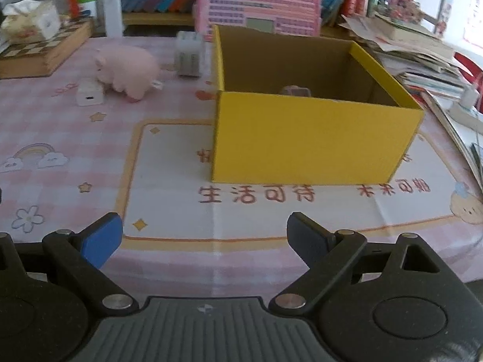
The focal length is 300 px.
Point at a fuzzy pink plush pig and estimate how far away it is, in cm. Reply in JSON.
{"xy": [126, 68], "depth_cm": 43.0}
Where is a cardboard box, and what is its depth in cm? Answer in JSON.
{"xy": [351, 133], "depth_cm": 28.4}
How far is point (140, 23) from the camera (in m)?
0.713
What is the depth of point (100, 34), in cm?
76.7
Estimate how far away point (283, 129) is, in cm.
28.2
